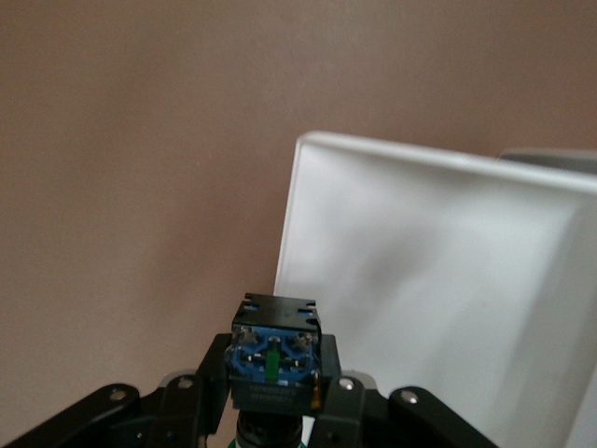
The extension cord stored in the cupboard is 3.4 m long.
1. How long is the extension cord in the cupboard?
The extension cord is 3.4 m long.
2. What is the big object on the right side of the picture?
A white tray or bin
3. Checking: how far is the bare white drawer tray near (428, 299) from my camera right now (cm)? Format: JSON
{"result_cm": 23.7}
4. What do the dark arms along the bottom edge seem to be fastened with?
Metal screws
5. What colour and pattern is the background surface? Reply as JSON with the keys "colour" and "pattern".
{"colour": "brown", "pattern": "plain"}
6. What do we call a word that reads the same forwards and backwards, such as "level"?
A word that reads the same in both directions is called a palindrome.
